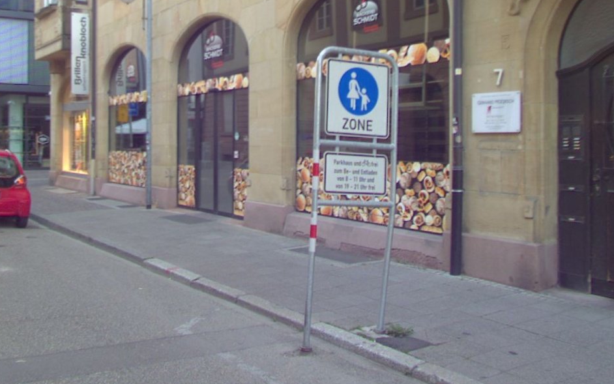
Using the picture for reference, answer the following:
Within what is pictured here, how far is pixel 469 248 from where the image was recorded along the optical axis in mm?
7333

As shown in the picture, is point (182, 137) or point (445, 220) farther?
point (182, 137)

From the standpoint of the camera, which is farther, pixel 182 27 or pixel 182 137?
pixel 182 137

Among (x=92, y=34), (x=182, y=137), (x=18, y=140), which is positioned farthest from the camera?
(x=18, y=140)

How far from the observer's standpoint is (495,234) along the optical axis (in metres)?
7.11

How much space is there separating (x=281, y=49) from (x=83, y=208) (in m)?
6.65

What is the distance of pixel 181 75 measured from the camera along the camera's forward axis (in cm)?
1329

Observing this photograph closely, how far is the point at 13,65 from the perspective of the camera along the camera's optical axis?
29.9 meters

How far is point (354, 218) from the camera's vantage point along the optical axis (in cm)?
907

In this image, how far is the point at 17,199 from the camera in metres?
11.4

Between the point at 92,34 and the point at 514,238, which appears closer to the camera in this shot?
the point at 514,238

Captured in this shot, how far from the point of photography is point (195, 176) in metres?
12.7

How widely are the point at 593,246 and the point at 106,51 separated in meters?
12.6

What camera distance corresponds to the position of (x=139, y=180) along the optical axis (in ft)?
49.1

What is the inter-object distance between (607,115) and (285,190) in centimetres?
464

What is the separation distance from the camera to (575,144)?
665 cm

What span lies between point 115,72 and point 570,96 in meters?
12.5

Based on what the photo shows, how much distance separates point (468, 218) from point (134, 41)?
9.70m

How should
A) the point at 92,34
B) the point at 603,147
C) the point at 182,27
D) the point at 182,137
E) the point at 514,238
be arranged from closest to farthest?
the point at 603,147
the point at 514,238
the point at 182,27
the point at 182,137
the point at 92,34

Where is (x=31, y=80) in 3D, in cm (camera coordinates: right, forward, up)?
(-1374, 3048, 536)

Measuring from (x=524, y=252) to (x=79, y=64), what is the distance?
13225 mm

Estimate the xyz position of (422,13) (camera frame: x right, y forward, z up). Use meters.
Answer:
(2.01, 11.96, 3.12)

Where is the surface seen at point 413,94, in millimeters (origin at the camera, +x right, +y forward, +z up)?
(816, 5306, 754)
